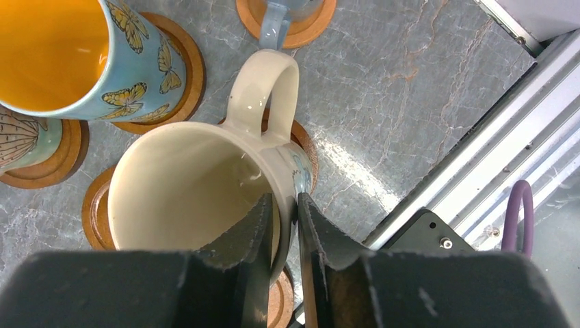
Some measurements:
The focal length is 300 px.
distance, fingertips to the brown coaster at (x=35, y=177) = 27.6 centimeters
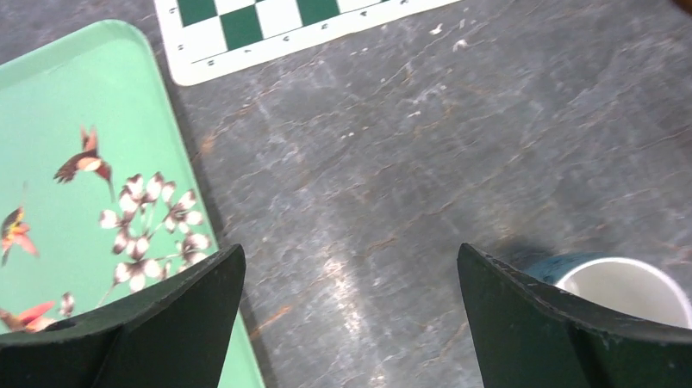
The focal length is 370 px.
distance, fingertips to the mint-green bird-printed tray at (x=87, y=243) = 32.2 centimeters
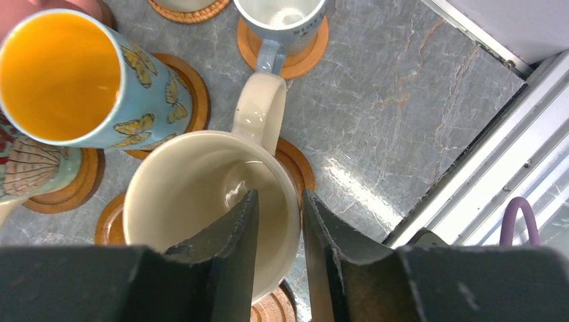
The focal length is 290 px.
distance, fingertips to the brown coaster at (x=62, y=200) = 27.5 centimeters
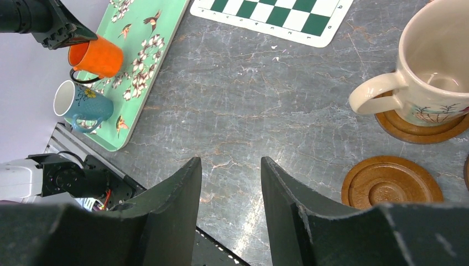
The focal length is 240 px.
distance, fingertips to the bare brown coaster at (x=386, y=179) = 25.5 centimeters
